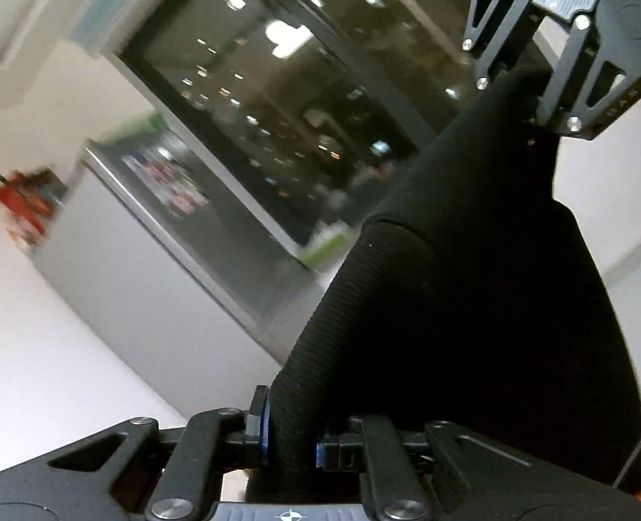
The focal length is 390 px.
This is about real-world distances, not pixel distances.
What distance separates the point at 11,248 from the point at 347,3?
5.180 feet

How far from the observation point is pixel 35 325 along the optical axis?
1.031 meters

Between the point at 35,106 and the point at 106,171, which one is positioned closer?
the point at 106,171

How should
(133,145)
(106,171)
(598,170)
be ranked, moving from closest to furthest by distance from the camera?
(106,171) → (133,145) → (598,170)

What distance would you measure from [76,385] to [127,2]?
1528 mm

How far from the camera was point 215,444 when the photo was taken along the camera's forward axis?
0.080 meters

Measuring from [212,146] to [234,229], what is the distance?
48.7cm

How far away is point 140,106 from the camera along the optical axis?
1.454 meters

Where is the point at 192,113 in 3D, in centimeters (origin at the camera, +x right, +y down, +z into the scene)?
(-54.1, -64.8, 158.4)

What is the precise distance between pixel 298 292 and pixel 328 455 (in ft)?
4.466

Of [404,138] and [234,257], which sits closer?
[234,257]

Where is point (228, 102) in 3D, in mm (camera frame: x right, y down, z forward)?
(-382, -682, 1575)

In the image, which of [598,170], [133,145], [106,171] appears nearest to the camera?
[106,171]

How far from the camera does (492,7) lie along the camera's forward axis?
0.172 m

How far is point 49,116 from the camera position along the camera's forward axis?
4.637 feet

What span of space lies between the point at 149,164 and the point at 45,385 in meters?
0.763

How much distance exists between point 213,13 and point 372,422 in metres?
1.797

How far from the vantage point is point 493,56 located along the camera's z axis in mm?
183

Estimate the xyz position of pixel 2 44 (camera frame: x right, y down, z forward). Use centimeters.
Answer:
(-128.5, -95.8, 106.2)

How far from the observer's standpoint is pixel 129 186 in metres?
1.019

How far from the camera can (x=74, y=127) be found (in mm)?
1432

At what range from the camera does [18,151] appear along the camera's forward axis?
135.0 centimetres

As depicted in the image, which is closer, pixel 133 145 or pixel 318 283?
pixel 133 145
